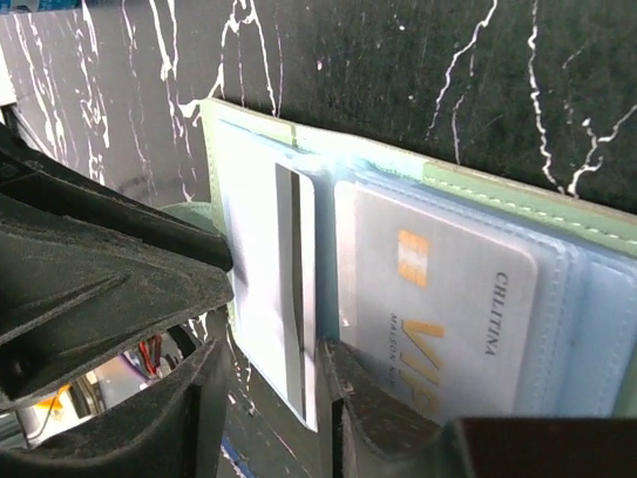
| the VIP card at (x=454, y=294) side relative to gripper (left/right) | right |
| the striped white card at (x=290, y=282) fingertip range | 0.020 metres |
